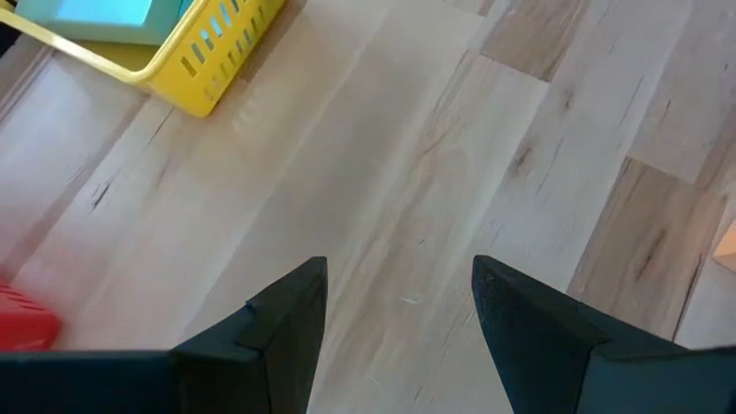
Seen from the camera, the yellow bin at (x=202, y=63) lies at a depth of 16.1 cm.
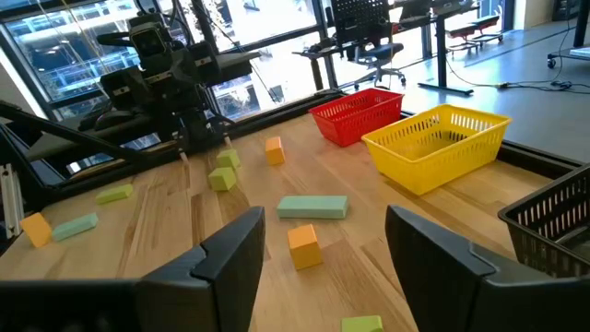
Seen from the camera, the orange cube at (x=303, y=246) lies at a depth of 29.4 cm.
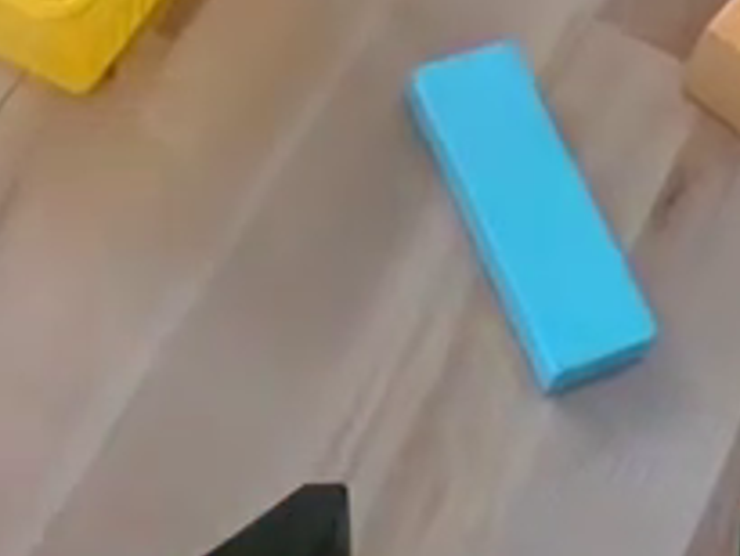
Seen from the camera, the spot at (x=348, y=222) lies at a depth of 30.5 cm.
